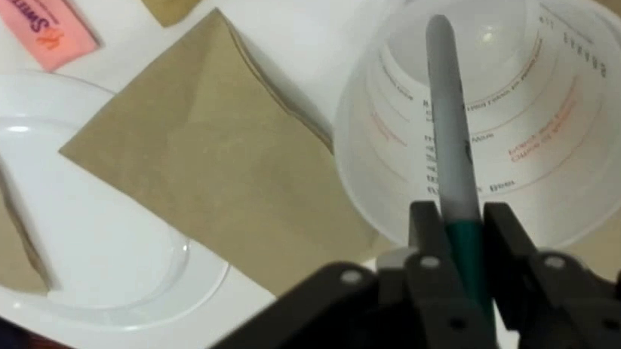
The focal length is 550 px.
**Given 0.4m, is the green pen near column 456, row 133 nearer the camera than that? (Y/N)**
Y

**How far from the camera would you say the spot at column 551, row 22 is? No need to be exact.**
0.20m

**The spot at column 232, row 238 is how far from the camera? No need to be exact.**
0.33m

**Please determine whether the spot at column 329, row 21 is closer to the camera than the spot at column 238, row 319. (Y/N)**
Y

